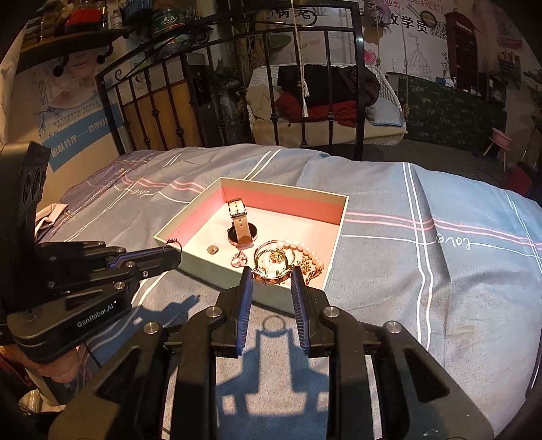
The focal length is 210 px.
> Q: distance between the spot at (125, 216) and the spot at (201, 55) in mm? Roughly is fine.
1345
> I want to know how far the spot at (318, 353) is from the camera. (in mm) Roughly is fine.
65
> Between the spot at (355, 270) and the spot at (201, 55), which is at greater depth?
spot at (201, 55)
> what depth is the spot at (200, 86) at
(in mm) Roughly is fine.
1132
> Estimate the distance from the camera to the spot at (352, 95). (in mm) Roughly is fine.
1157
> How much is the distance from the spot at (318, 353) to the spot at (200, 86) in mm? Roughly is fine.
1494
